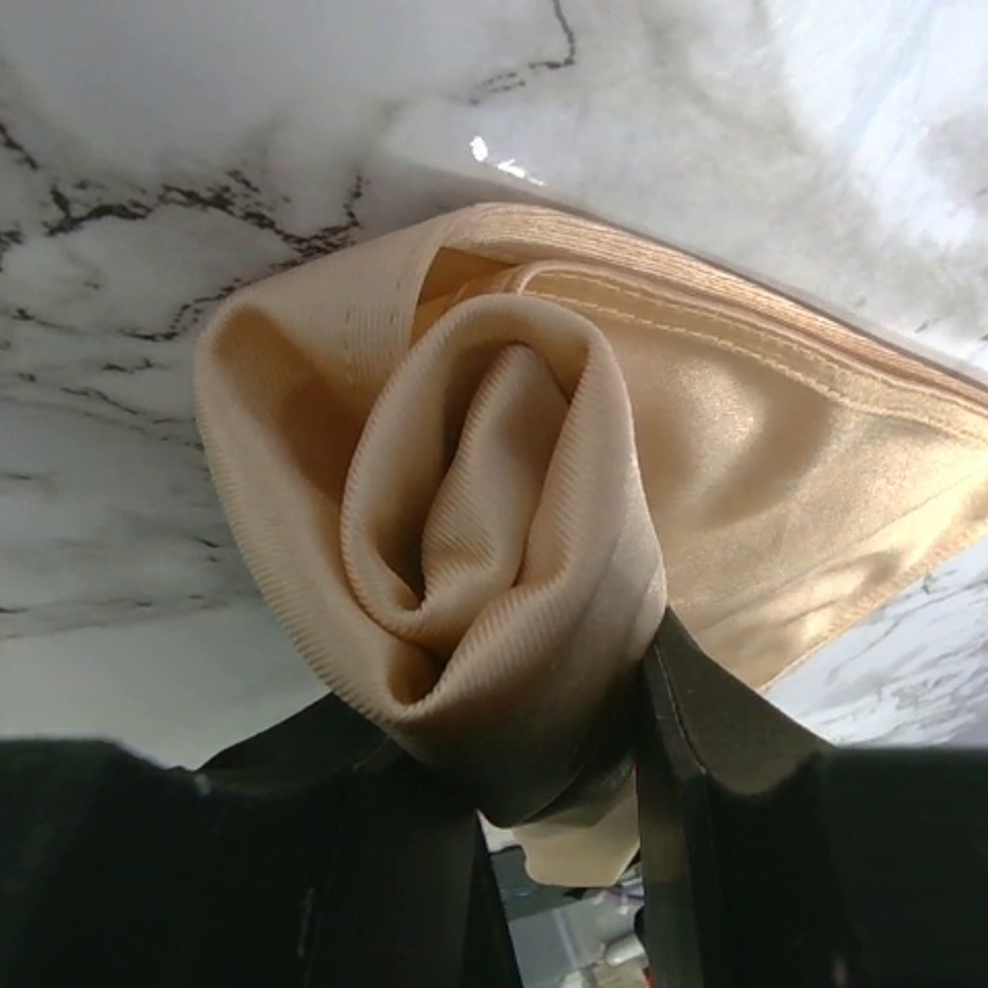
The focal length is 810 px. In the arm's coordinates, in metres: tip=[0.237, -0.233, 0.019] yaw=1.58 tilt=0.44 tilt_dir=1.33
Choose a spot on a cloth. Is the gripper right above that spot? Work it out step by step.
Cloth: pixel (503, 431)
Going straight down, the gripper lands at: (543, 572)
Error right in the image ≈ -0.006 m
Error up in the image ≈ 0.061 m
Image right, in the arm's axes = (cos(yaw), sin(yaw)) = (cos(1.58), sin(1.58)) = (-0.009, 1.000)
Image up, in the arm's axes = (-sin(yaw), cos(yaw)) = (-1.000, -0.009)
Move = error right × image right + error up × image up = -0.006 × (-0.009, 1.000) + 0.061 × (-1.000, -0.009) = (-0.061, -0.007) m
New position = tip + move = (0.237, -0.233) + (-0.061, -0.007) = (0.176, -0.240) m
Distance to move = √((-0.061)² + (-0.007)²) = 0.061 m
Lined up (within 0.02 m)? 0.061 ≥ 0.02, so no
